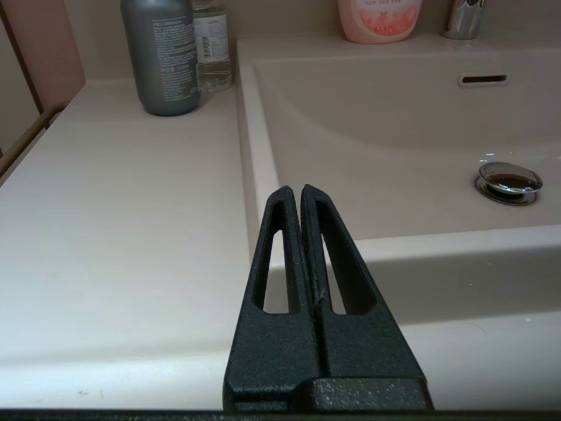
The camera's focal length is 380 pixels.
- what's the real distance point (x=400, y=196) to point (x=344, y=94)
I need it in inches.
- 6 inches
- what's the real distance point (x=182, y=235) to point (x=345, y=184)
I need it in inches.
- 8 inches
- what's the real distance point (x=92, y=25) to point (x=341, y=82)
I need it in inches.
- 13 inches
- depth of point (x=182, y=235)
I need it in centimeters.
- 29 centimeters
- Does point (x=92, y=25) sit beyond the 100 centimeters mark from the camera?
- no
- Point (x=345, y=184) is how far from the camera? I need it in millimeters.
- 442 millimeters
